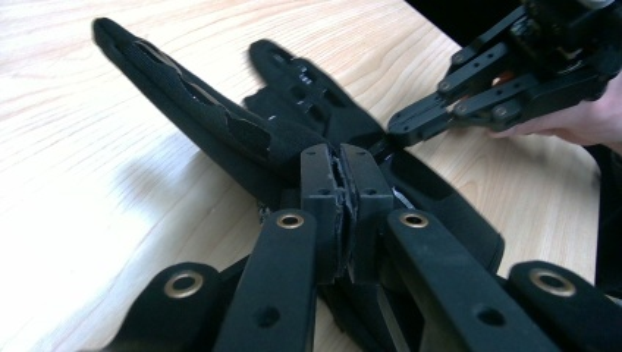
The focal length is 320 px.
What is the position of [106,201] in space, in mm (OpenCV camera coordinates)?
(-97, 12, 150)

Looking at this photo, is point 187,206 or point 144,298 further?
point 187,206

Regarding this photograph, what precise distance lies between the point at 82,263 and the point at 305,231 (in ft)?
0.384

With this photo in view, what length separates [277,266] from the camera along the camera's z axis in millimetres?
62

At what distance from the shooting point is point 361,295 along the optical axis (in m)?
0.151

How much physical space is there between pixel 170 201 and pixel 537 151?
34.8 cm

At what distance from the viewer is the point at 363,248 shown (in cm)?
8.6

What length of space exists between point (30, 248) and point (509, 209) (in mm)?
306

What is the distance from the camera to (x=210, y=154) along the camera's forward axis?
125mm

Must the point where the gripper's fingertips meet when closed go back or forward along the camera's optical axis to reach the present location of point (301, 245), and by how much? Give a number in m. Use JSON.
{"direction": "back", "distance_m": 0.044}

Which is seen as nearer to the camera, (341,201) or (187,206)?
(341,201)

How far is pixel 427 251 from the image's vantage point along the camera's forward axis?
6.5 cm

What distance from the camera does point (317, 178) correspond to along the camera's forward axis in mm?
93

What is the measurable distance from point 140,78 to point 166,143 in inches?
2.50

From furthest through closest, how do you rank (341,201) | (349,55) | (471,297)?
(349,55) → (341,201) → (471,297)

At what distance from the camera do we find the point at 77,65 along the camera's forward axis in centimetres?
18.0

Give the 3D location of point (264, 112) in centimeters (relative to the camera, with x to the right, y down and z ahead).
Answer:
(-3.0, -4.1, 20.6)

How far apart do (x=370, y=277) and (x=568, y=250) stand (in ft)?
0.870

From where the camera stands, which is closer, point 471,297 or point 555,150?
point 471,297

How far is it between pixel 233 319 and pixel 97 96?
6.99 inches

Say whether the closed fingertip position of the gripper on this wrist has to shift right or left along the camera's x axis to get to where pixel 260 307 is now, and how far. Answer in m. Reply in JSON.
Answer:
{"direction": "left", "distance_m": 0.018}

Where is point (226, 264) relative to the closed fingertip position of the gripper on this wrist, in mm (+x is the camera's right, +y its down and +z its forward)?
(-51, 41, 44)

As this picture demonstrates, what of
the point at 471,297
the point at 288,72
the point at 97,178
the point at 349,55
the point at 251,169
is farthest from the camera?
the point at 349,55

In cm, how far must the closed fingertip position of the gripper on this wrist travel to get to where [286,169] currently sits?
2.2

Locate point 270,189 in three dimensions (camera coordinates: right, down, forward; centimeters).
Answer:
(-1.6, 0.5, 12.7)

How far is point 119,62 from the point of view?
0.117 m

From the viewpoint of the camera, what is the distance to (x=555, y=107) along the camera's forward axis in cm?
19.2
